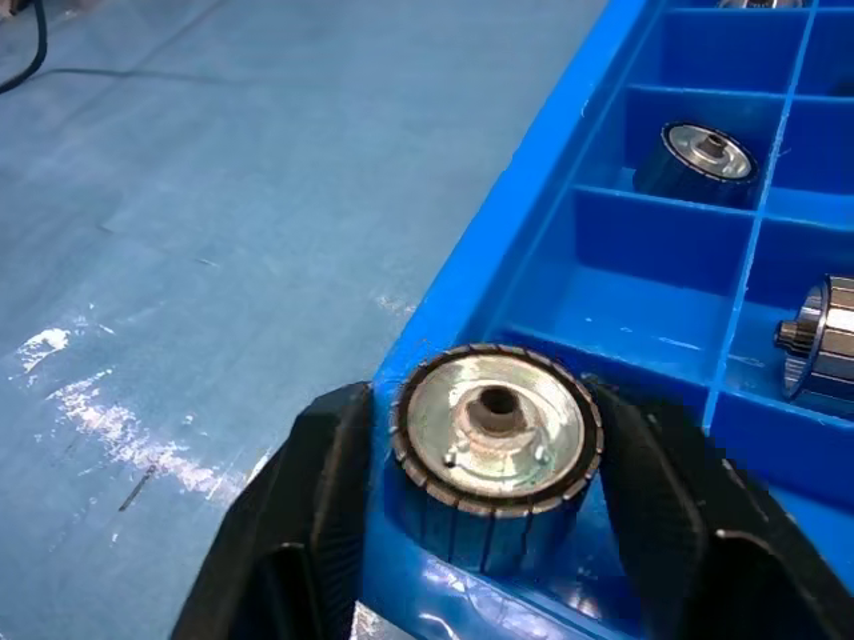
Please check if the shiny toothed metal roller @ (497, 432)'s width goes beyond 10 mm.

yes

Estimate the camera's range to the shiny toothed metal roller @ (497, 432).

0.092 m

